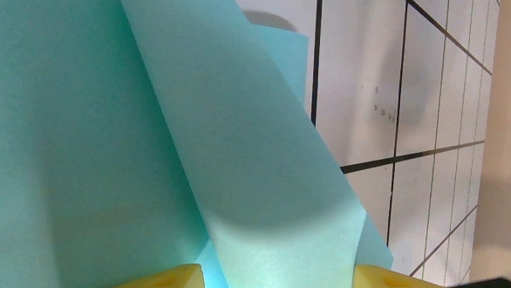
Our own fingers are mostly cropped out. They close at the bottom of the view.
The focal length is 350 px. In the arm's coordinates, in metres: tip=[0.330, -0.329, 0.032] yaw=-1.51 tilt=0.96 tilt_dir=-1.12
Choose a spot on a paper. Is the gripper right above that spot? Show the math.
Paper: at (283, 215)
Spot straight below the gripper: (276, 281)
Gap right in the picture ≈ -0.009 m (measured parallel to the ground, though from here the point appears right of the landing spot)
Gap up in the picture ≈ 0.023 m
Picture right, in the arm's axes = (cos(yaw), sin(yaw)) = (cos(-1.51), sin(-1.51)) = (0.061, -0.998)
Picture up, in the arm's axes = (-sin(yaw), cos(yaw)) = (0.998, 0.061)
Move = gap right × picture right + gap up × picture up = -0.009 × (0.061, -0.998) + 0.023 × (0.998, 0.061) = (0.022, 0.010) m
New position = tip + move = (0.330, -0.329) + (0.022, 0.010) = (0.352, -0.319) m
Length of the move = √(0.022² + 0.010²) = 0.024 m
Lined up (within 0.02 m)? 0.024 ≥ 0.02, so no
